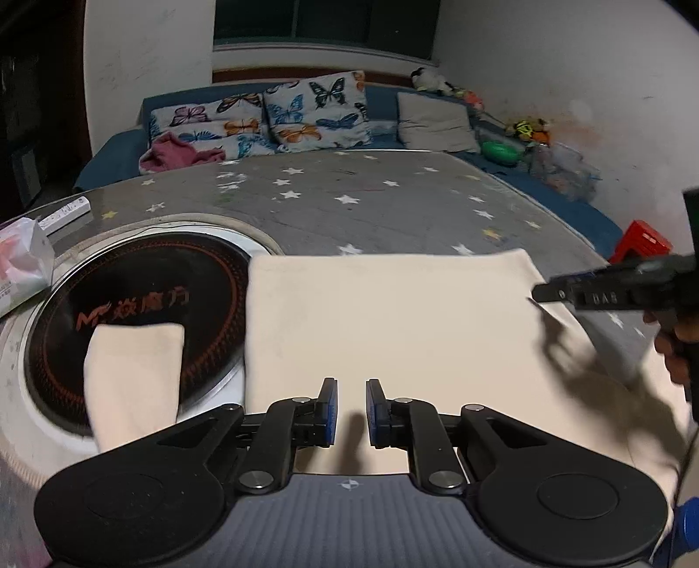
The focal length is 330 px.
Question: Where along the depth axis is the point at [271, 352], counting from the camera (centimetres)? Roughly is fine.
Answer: 20 centimetres.

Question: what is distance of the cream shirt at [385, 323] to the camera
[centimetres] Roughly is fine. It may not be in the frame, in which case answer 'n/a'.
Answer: 23 centimetres.

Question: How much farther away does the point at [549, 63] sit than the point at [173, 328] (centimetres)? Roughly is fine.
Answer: 125 centimetres.

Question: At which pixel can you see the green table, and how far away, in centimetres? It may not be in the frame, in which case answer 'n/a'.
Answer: n/a

